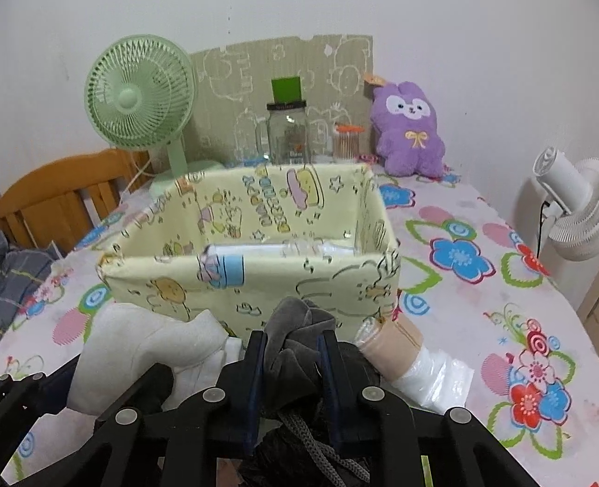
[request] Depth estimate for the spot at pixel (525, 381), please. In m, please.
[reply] 0.151 m
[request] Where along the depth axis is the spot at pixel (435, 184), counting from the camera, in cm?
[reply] 46.6 cm
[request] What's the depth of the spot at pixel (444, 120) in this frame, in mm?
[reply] 563 mm
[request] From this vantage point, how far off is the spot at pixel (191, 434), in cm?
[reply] 5.6 cm
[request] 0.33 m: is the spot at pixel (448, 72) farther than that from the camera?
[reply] yep
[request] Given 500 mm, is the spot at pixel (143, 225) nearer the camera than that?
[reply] yep
